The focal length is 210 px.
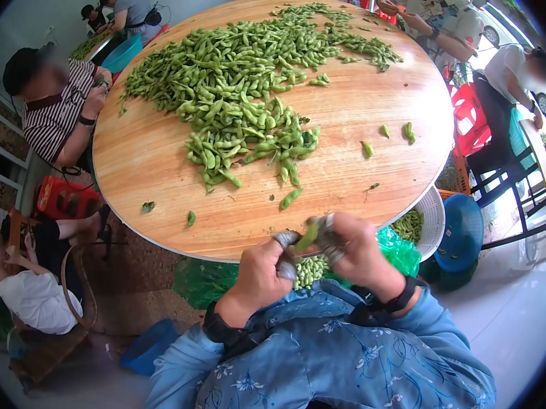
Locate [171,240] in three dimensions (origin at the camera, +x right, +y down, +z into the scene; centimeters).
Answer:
(-18.3, 6.7, 34.4)

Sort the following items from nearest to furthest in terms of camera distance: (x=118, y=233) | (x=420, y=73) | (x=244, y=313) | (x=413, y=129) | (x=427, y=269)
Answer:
1. (x=244, y=313)
2. (x=413, y=129)
3. (x=420, y=73)
4. (x=427, y=269)
5. (x=118, y=233)

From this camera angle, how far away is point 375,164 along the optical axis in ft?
1.118

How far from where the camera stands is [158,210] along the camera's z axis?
1.186 ft

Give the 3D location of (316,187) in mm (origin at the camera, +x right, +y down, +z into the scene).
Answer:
(72, -28, 341)

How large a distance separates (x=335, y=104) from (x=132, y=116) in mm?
535

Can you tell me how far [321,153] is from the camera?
357 mm

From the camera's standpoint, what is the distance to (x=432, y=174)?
320 mm

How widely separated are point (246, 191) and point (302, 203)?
0.095 metres

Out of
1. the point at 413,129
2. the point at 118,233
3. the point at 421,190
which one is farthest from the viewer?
the point at 118,233

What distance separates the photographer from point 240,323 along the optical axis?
24.5 centimetres

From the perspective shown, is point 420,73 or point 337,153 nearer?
point 337,153

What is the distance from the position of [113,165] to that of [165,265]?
2.751ft

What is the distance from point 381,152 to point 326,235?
22.0 cm

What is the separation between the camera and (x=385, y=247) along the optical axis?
1.495 feet

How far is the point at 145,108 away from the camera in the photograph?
460mm

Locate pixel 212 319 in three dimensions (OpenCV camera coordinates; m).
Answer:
(-0.080, 0.157, 0.246)

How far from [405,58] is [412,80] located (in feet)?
0.360

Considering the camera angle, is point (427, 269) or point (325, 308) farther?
point (427, 269)

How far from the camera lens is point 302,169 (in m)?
0.353

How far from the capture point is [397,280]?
22.2 centimetres

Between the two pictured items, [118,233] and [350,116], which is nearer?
[350,116]

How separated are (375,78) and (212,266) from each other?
0.616 m
